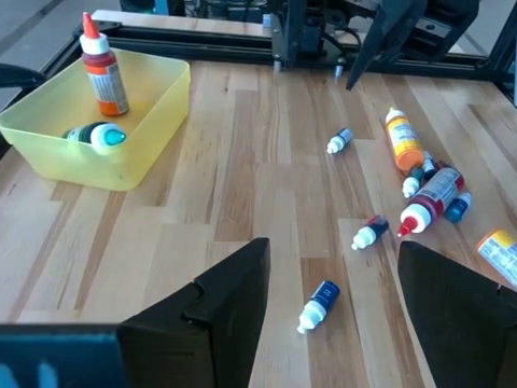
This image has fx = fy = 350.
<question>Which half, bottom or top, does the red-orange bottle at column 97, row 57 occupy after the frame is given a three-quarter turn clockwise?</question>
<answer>Bottom.</answer>
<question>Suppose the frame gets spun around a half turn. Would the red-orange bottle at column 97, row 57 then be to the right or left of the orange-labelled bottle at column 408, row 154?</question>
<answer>Right.</answer>
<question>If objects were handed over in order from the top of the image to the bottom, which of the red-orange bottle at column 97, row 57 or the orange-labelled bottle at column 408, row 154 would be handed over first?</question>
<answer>The red-orange bottle.</answer>
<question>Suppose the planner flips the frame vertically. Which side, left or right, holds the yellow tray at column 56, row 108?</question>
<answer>Left.</answer>
